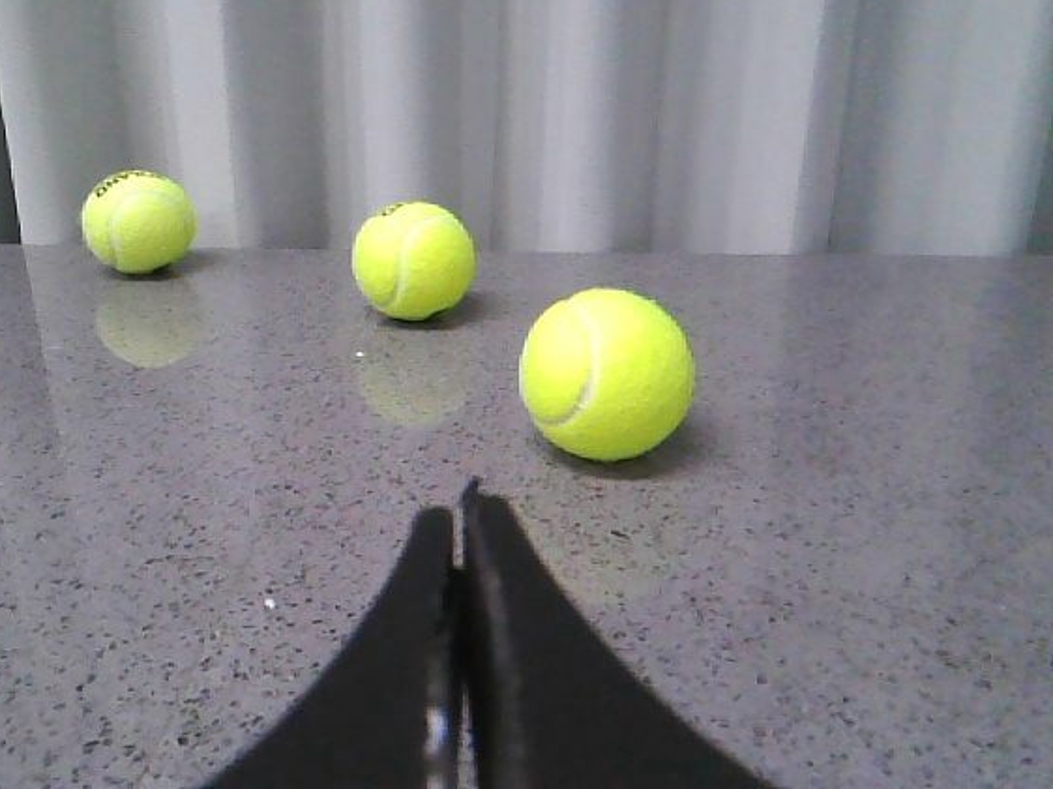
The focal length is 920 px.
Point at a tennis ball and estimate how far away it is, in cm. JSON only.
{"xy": [606, 358], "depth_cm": 33.5}
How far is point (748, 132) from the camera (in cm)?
63.8
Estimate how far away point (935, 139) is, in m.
0.635
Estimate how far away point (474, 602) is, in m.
0.090
